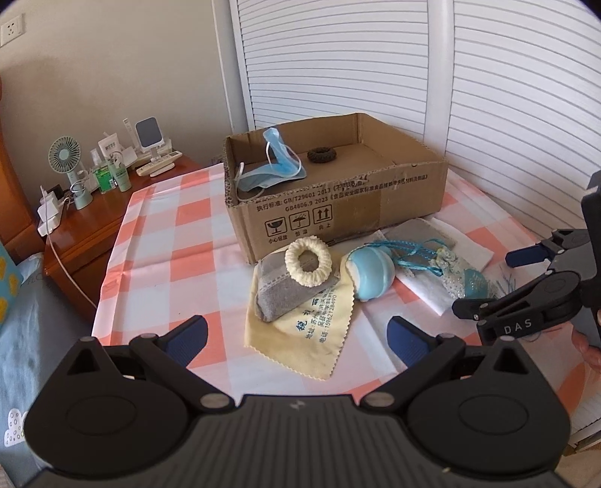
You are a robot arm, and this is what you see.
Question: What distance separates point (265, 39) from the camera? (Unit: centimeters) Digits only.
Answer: 70.6

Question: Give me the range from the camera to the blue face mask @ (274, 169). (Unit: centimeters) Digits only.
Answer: 38.0

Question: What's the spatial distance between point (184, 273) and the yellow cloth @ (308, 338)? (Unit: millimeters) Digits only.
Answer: 165

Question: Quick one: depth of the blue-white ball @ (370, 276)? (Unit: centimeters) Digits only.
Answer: 22.8

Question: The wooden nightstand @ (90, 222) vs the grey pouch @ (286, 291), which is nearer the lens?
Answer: grey pouch

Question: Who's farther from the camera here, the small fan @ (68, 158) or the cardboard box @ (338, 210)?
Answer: small fan

